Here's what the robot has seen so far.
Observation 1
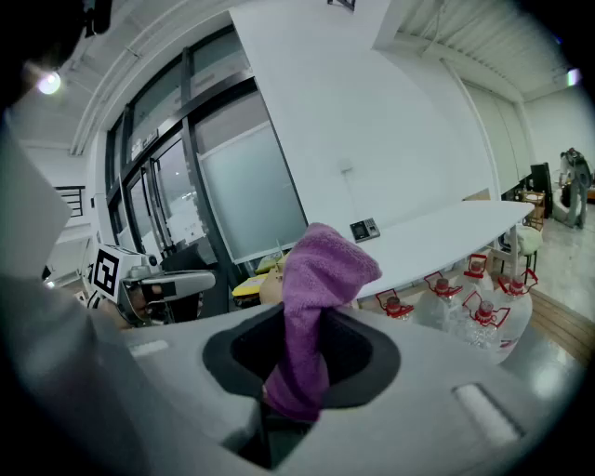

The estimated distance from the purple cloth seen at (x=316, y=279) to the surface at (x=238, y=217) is 147.4 centimeters.
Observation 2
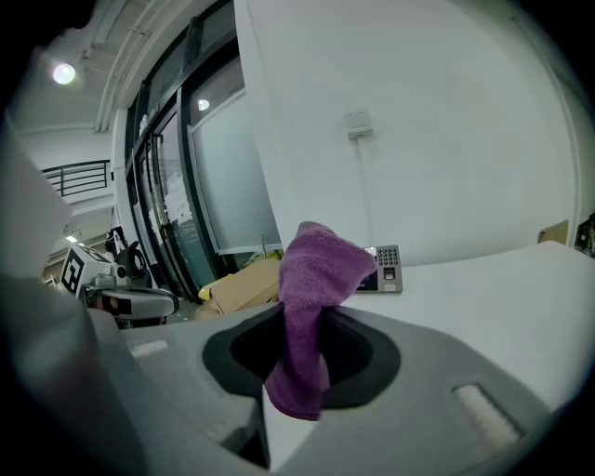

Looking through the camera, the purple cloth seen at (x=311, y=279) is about 9.4 centimeters away.
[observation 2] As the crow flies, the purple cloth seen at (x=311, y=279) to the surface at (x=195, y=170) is 153.2 centimeters.
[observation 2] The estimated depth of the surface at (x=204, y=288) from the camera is 90.0 centimeters.
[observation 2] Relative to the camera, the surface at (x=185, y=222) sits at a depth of 128.1 centimeters.
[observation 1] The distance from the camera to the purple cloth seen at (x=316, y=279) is 9.5 centimeters.
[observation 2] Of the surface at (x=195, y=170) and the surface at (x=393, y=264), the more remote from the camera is the surface at (x=195, y=170).
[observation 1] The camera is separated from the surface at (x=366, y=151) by 87.5 centimeters.
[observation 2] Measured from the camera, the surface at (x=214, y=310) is 49.2 centimeters away.
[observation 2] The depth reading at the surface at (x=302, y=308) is 8.6 centimeters.
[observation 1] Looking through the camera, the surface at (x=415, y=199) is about 89.2 centimeters away.
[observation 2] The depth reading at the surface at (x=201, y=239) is 115.9 centimeters.
